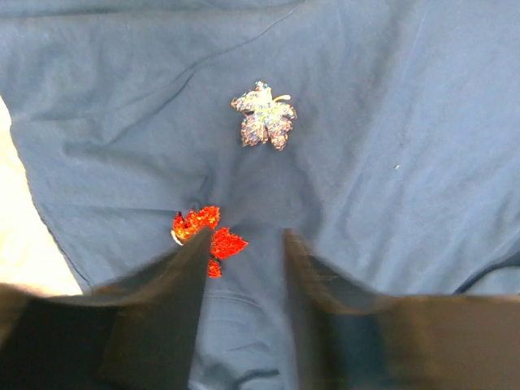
Should a centred tool travel towards or away from the left side of the frame to grab the cloth near (396,172)?
Away from.
To blur out the part of the cloth near (396,172) for privacy, which half of the image can stay sharp, right or left?
Left.
